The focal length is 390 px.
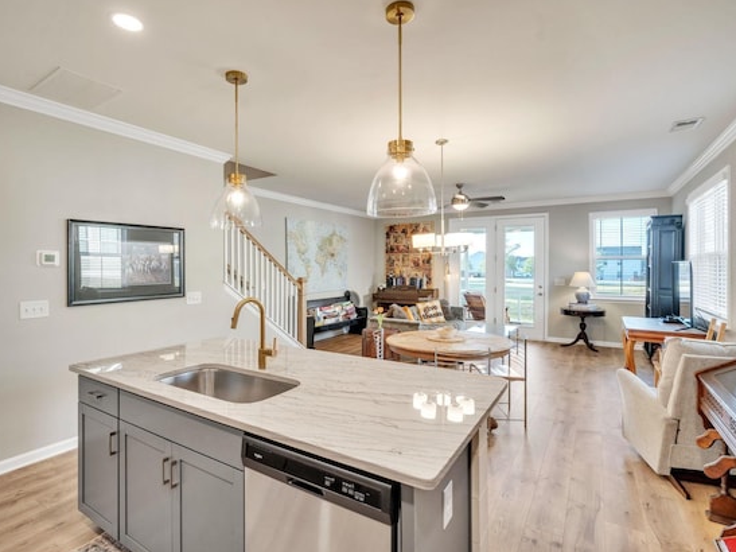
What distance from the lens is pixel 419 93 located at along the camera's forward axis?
268 cm

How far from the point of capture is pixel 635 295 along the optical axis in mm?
6460

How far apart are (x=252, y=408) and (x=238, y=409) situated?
0.05m

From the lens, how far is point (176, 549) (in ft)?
5.14

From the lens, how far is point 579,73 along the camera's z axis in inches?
94.7

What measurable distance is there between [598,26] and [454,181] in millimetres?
3514

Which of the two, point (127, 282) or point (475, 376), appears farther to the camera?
point (127, 282)

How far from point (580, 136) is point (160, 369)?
383cm

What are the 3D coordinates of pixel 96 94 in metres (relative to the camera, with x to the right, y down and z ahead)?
(-1.88, -1.25, 2.62)

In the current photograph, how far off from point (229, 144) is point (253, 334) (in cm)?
209

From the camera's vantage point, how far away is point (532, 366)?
5.37 metres

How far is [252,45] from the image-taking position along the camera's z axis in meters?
2.08

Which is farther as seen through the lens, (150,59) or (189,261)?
(189,261)

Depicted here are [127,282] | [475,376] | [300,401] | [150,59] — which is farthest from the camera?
[127,282]

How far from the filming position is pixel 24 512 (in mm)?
2215

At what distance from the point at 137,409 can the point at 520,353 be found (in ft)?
17.1

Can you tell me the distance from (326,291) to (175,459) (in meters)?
5.84

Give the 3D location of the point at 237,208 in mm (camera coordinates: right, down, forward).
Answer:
(-805, -418, 2364)

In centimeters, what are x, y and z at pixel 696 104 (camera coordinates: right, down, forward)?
(242, -127, 290)

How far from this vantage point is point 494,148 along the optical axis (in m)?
3.96

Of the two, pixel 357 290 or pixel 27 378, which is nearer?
pixel 27 378

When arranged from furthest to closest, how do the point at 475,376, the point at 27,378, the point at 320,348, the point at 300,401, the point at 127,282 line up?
the point at 320,348 → the point at 127,282 → the point at 27,378 → the point at 475,376 → the point at 300,401

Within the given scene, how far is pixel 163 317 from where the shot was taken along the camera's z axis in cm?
352
